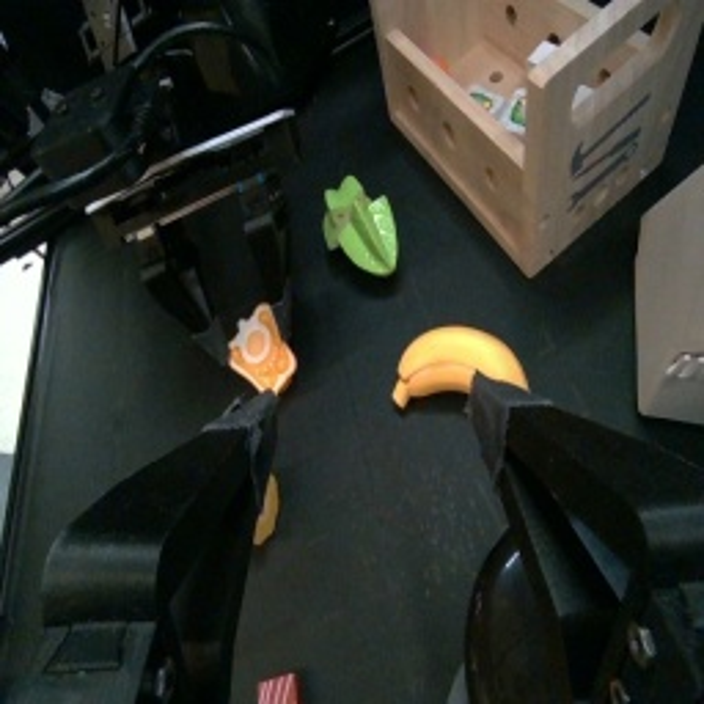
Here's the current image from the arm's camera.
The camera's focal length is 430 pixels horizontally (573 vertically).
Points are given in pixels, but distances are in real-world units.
The segment joining the spot at (312,48) and the spot at (493,97) has a length of 24.9 centimeters.
The spot at (416,259) lies at a distance from the spot at (468,188) of about 6.4 centimeters.
Measured in 3D, the distance from the spot at (325,240) to the spot at (537,543) is 35.1 centimeters.
Weighing the spot at (325,240) against the spot at (312,48) for camera distance, the nearer is the spot at (325,240).
The range from the camera to the spot at (268,600) is 30.1 centimeters.
The camera's distance to the spot at (468,188) comes out to 37.3 centimeters.
